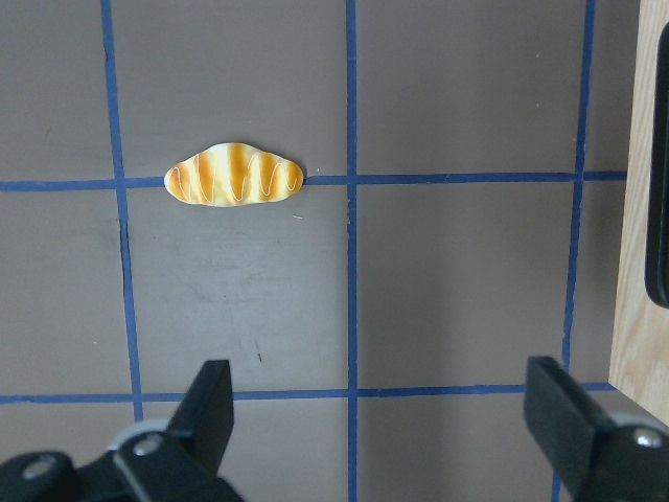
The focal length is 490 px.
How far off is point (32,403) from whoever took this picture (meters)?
0.545 meters
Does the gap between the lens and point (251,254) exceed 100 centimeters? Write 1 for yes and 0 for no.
0
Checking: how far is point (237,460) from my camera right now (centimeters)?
56.3 centimeters
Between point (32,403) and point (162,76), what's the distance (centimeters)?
38.7 centimeters
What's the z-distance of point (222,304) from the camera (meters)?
0.531 meters
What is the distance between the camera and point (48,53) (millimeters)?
482 millimeters
